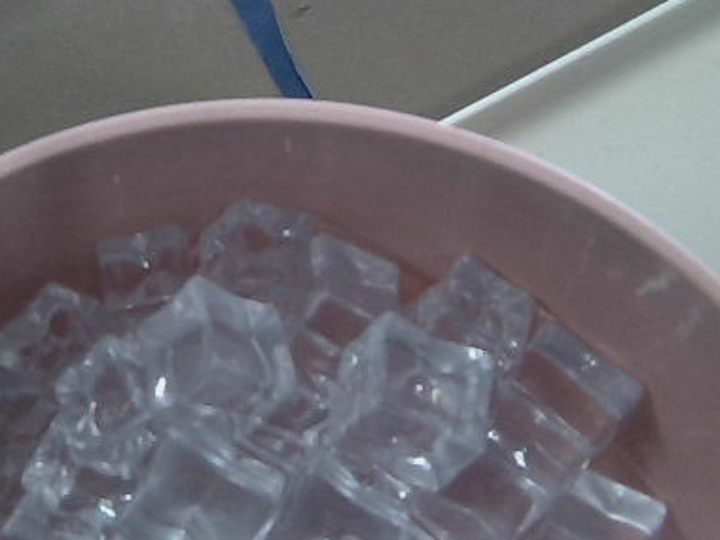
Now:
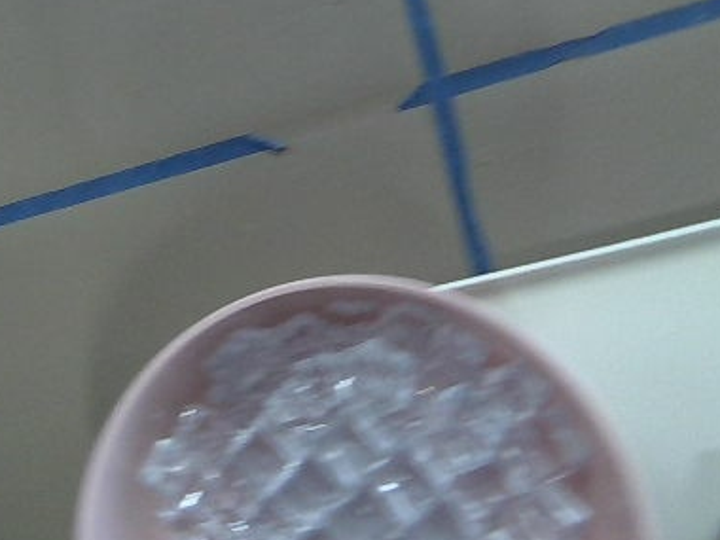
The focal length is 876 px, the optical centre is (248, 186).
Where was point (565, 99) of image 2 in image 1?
out of view
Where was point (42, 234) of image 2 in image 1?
out of view
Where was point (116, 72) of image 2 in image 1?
out of view
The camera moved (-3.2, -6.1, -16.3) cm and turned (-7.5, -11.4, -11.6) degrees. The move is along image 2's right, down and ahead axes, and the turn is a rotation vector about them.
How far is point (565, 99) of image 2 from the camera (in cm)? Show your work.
Same point in image 1: out of view, so can't triangulate
Depth by eye ≈ 38.5 cm
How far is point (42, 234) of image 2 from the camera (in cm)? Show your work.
Same point in image 1: out of view, so can't triangulate
Depth by eye ≈ 43.8 cm
